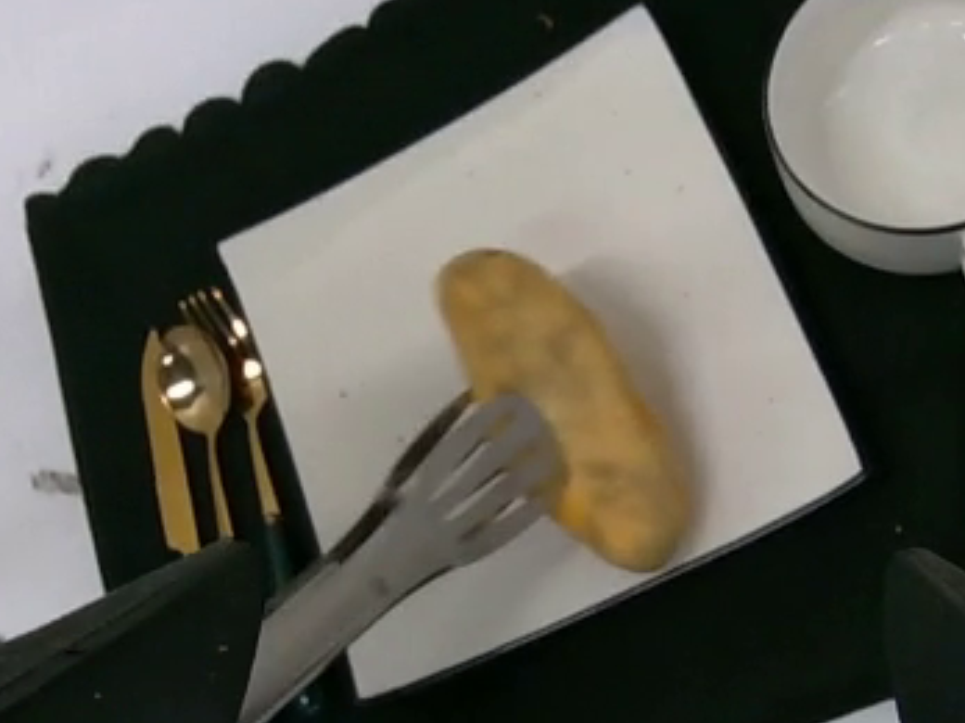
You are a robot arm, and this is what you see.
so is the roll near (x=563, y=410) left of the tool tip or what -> Yes.
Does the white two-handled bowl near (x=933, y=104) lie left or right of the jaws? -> right
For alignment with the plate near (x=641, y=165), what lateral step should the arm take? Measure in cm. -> 1.6 to the right
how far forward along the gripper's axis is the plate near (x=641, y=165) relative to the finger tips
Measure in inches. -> 10.7
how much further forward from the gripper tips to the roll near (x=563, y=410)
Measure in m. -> 0.173
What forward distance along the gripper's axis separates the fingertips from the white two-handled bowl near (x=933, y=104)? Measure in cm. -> 26.6
